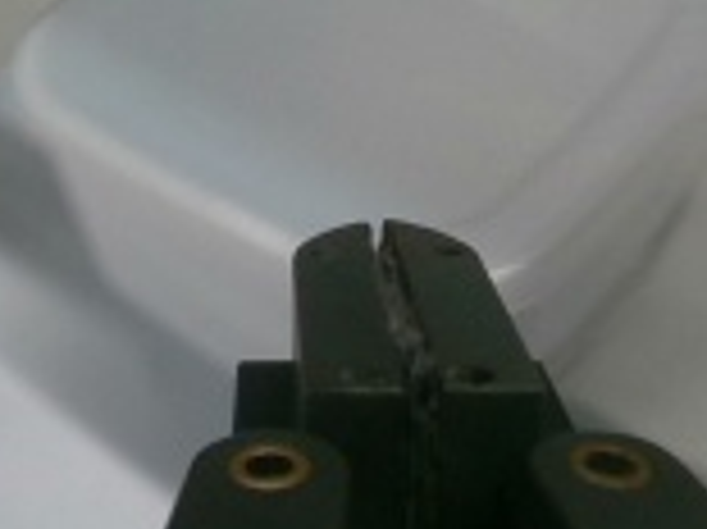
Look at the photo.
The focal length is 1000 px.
Input: How far does the camera sit from the spot at (207, 440) in centimeters? Round it. Format: JSON
Output: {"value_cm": 23}
Input: I'm checking: the spot at (57, 294) further than 57 cm from the camera? Format: JSON
Output: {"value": false}
Input: I need to know: is the spot at (426, 111) over 13 cm from the camera? Format: JSON
Output: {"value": true}
Input: the spot at (590, 34) further from lens than the spot at (654, 453)
Format: JSON
Output: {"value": true}
Input: Estimate the real-world distance between the spot at (691, 412) and the spot at (590, 34). Use centimeters. Round it. Format: JSON
Output: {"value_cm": 8}
